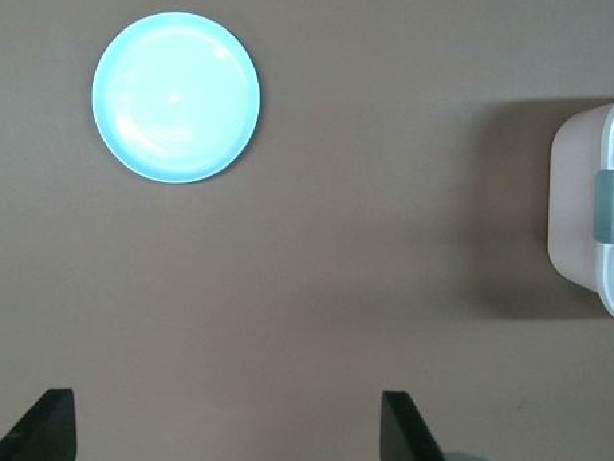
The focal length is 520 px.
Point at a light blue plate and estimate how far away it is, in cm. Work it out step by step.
Location: (173, 85)
Edge pixels: (176, 12), (176, 182)
Size in the image = 182 − 12 = 170 px
True size ≈ 18.6 cm
Depth = focal length × true size / size in the image = 520 × 18.6 / 170 = 56.9 cm
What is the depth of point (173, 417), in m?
0.628
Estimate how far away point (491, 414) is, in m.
0.628
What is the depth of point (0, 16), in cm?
58.1
